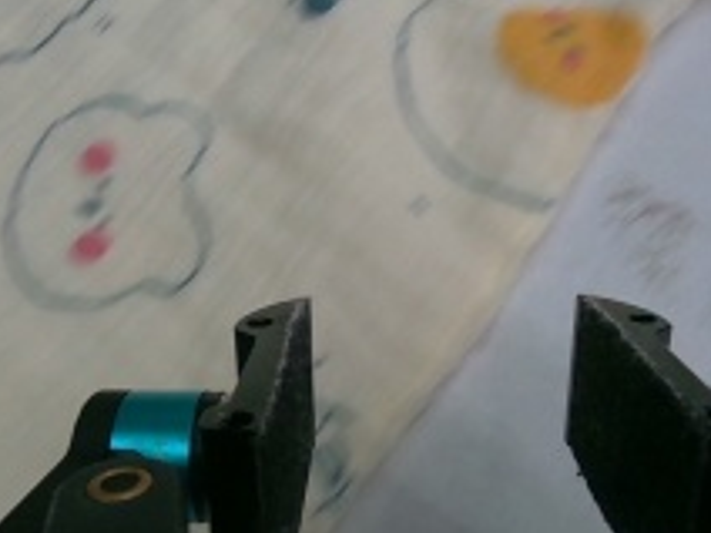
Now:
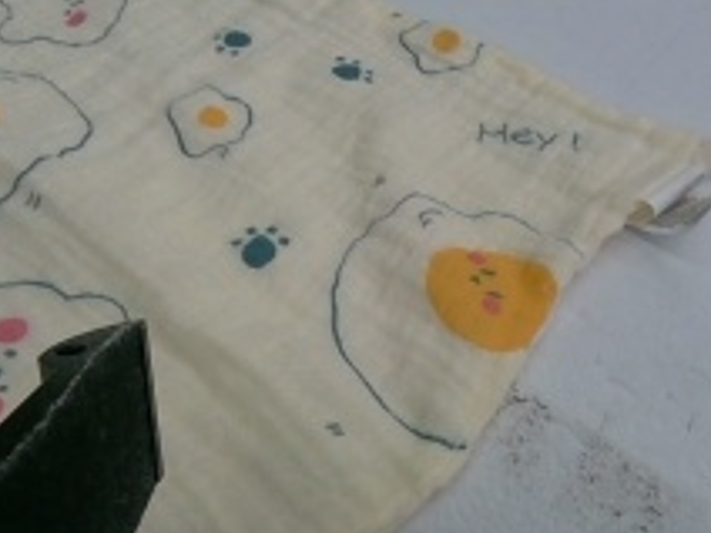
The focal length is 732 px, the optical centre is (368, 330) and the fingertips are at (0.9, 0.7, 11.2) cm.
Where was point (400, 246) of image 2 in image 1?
[466, 12]
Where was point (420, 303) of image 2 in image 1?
[491, 67]
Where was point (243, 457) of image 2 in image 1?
[339, 247]
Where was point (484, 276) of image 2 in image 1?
[561, 34]
